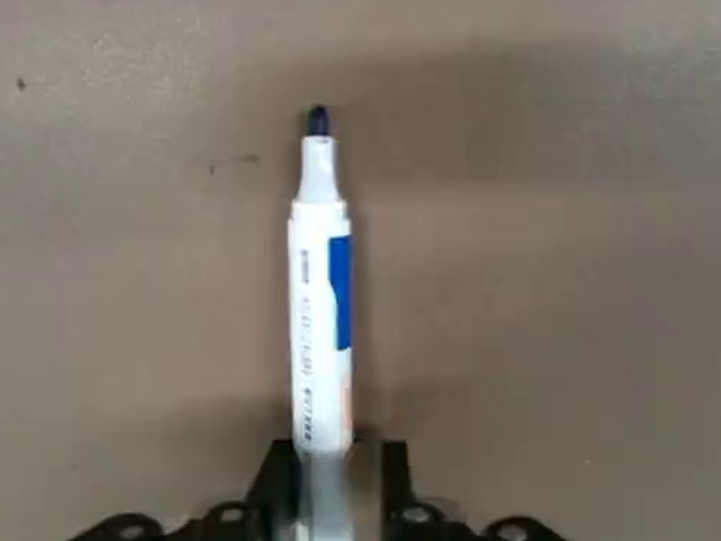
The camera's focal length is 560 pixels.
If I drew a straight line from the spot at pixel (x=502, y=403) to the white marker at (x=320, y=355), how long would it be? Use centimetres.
5.8 cm.

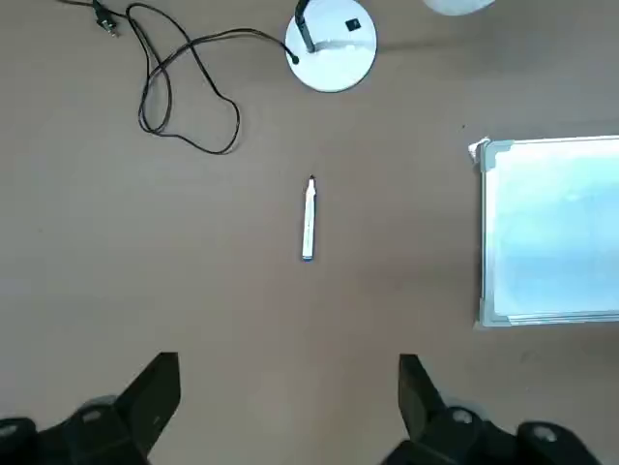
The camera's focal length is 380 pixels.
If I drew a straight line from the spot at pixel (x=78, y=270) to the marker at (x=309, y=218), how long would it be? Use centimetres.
40.5 cm.

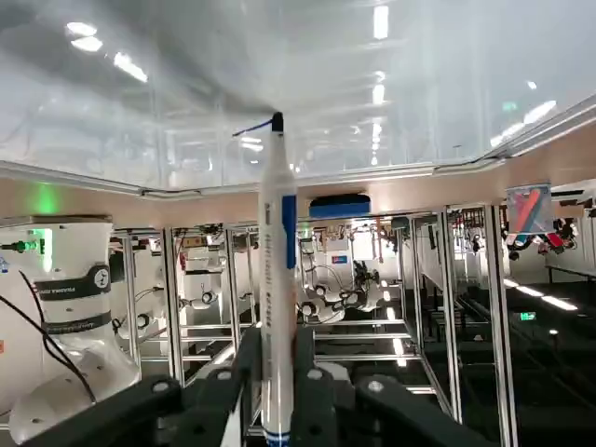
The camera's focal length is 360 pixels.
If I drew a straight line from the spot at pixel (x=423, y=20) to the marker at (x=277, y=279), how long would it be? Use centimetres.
9.1 cm.

